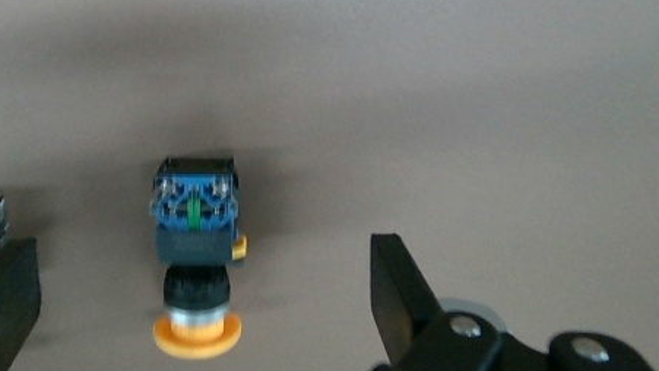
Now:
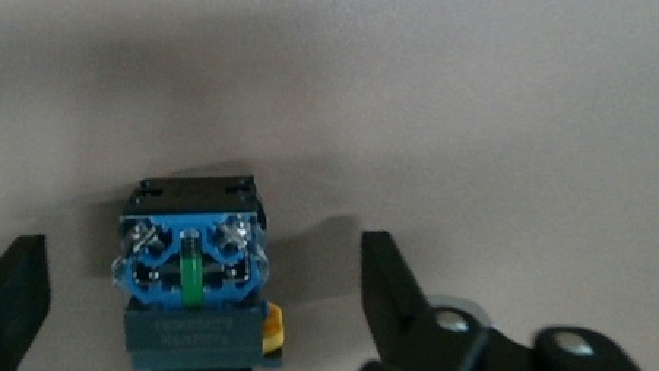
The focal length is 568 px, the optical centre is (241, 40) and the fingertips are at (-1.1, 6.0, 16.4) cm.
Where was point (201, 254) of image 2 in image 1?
[200, 200]
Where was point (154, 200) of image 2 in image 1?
[174, 169]
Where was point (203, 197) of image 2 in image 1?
[203, 168]
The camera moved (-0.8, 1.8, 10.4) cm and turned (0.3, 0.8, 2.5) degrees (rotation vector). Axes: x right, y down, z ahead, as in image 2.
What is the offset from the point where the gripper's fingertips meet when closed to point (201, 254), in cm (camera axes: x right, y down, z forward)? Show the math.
Same point in image 1: (200, 200)
Lens distortion: small
With the camera's turn undone = (200, 200) rotated by (-0.3, -0.8, -2.5) degrees = (199, 205)
Shift in y = 205 - 254 = -49 px
Pixels from centre = 205 - 40 = 165 px
Depth = (focal length · move down - pixels from centre · move ahead) / shift = (568 · 1.8 - 165 · 10.4) / (-49) = (1022.4 - 1716) / (-49) = -693.6 / (-49) = 14.2 cm
Right of the camera = (x - centre x) · depth / focal length = (201 - 241) · 14.2 / 568 = -1.0 cm
Down from the camera = (y - centre y) · depth / focal length = (254 - 40) · 14.2 / 568 = 5.3 cm
From the fingertips = (right, down, depth) - fingertips = (-1.0, 5.3, 14.2) - (-1.1, 6.0, 16.4) = (0.1, -0.7, -2.2) cm
Is that point where the fingertips would close? yes
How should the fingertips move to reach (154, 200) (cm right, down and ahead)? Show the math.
Same point in image 1: (174, 169)
Lens distortion: small
With the camera's turn undone = (174, 169) rotated by (-0.3, -0.8, -2.5) degrees = (172, 175)
Shift in y = 175 - 200 = -25 px
Pixels from centre = 175 - 40 = 135 px
Depth = (focal length · move down - pixels from centre · move ahead) / shift = (568 · 1.8 - 135 · 10.4) / (-25) = (1022.4 - 1404) / (-25) = -381.6 / (-25) = 15.3 cm
Right of the camera = (x - centre x) · depth / focal length = (154 - 241) · 15.3 / 568 = -2.3 cm
Down from the camera = (y - centre y) · depth / focal length = (200 - 40) · 15.3 / 568 = 4.3 cm
From the fingertips = (right, down, depth) - fingertips = (-2.3, 4.3, 15.3) - (-1.1, 6.0, 16.4) = (-1.2, -1.7, -1.1) cm
Is that point where the fingertips would close? maybe
